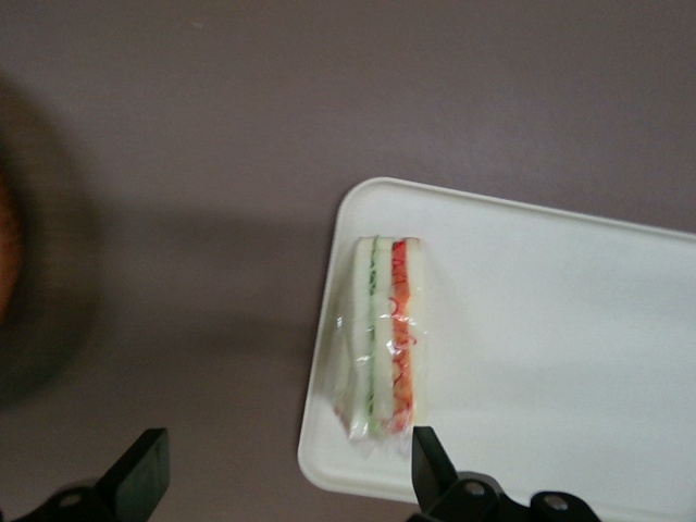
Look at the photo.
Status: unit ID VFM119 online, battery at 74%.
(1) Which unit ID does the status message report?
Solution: VFM119
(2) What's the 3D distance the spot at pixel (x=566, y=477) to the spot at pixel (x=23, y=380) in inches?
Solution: Close to 18.7 inches.
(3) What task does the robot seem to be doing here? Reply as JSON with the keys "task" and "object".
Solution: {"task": "moving food onto or off a tray", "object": "sandwich"}
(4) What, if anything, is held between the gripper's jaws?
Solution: Nothing, the jaws are open
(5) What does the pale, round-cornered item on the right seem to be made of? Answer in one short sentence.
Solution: It seems to be made of smooth white plastic.
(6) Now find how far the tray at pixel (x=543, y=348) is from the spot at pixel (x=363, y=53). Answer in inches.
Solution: Around 10.8 inches.
